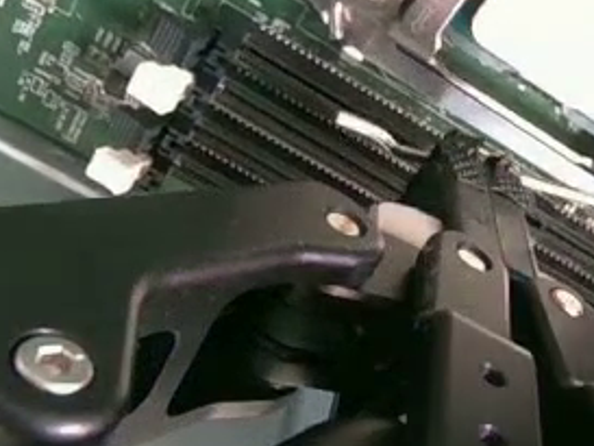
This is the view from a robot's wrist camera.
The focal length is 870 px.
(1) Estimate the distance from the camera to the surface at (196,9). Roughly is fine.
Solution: 17 cm
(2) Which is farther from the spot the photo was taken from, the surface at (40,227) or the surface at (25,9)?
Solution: the surface at (25,9)
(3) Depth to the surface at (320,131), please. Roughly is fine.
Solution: 17 cm
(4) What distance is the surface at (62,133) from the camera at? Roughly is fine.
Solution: 19 cm
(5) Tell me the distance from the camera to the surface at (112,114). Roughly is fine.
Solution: 18 cm
